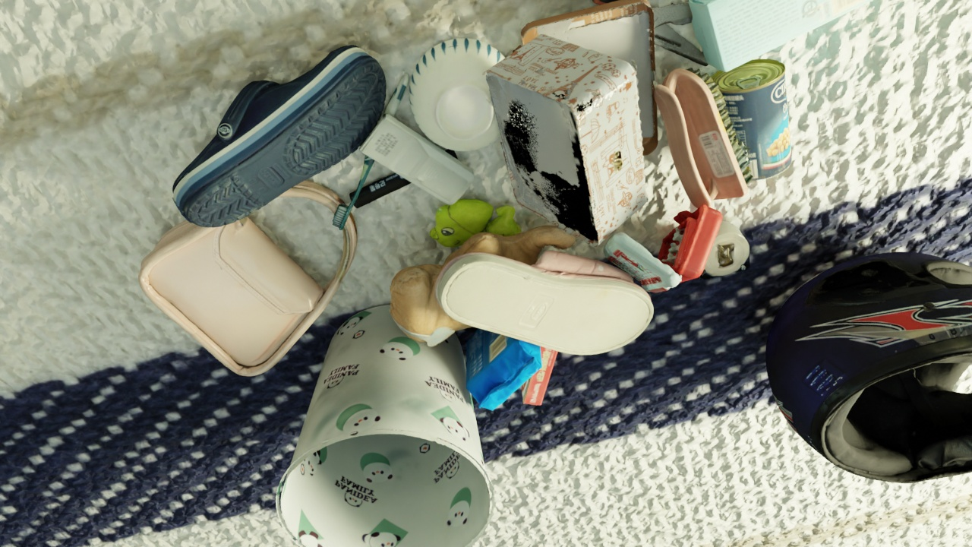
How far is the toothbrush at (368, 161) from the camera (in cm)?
76.3
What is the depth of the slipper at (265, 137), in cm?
72.1
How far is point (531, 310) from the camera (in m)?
0.753
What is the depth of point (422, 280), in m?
0.769
